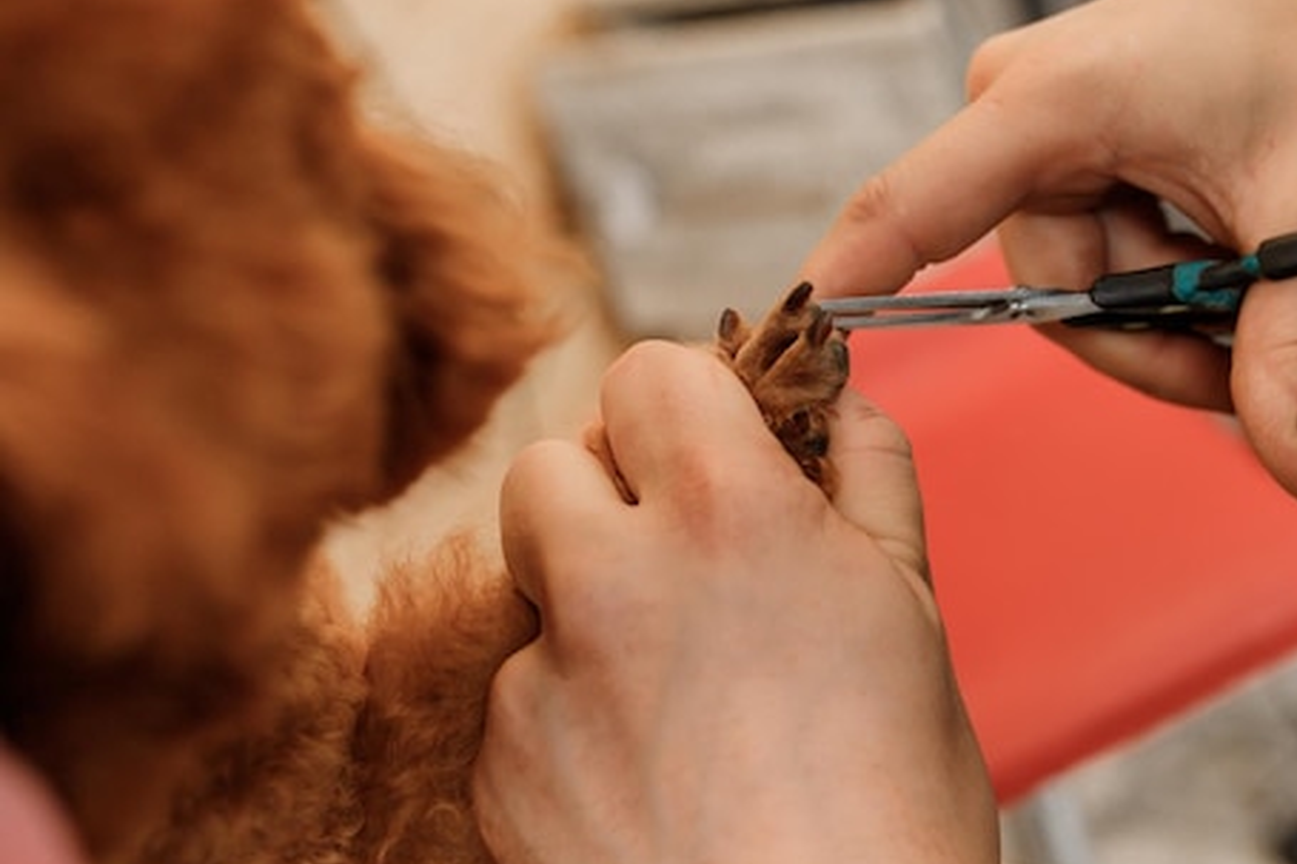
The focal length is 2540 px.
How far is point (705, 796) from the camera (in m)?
0.55
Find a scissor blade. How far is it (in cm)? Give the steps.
Position in the image: (956, 309)
Endpoints: (825, 312), (1093, 303)
Size in the image = √((1093 - 825)² + (312 - 303)²) = 268 px
Real size ≈ 7.0 cm
Distance = focal length · real size / size in the image = 2540 · 7.0 / 268 = 66.3 cm
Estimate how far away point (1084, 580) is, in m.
0.90
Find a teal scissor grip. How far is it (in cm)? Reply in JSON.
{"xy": [1269, 263], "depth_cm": 65.0}
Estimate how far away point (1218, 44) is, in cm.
67.5
